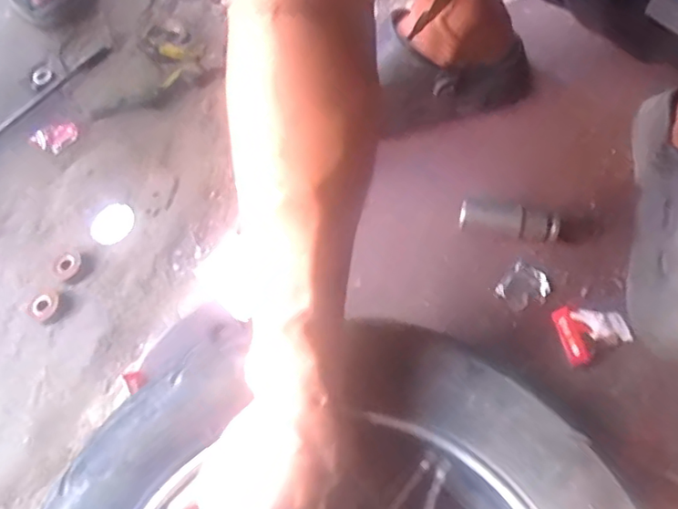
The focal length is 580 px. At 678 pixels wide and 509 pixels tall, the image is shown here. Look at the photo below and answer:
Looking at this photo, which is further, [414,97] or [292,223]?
[414,97]

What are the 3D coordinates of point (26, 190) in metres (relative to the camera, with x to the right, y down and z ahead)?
(-0.328, -0.067, 0.609)

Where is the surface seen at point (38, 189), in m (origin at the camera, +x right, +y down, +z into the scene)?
(-0.313, -0.068, 0.606)

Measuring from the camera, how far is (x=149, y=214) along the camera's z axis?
0.552 m

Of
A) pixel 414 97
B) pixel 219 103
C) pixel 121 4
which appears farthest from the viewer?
pixel 121 4

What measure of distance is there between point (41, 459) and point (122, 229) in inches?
8.19

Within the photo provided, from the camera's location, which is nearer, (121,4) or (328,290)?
(328,290)

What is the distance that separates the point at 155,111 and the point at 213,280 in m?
0.250

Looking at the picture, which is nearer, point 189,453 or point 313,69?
point 313,69

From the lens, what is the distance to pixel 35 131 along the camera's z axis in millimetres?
639

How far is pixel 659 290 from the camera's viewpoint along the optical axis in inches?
17.34

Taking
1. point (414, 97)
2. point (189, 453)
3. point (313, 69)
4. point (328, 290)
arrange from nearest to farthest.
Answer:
point (313, 69) < point (328, 290) < point (189, 453) < point (414, 97)

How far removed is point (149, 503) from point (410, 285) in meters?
0.271

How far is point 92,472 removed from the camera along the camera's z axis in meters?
0.341

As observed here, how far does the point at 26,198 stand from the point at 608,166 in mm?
574

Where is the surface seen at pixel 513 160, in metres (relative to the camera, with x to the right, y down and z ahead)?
(0.164, -0.089, 0.546)

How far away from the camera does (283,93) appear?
276 millimetres

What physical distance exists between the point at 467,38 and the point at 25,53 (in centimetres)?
61.4

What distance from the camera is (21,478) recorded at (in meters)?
0.454

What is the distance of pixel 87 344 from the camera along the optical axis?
49.5cm

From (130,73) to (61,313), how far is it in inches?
12.82

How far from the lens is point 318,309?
30.5 cm

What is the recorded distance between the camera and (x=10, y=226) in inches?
23.31
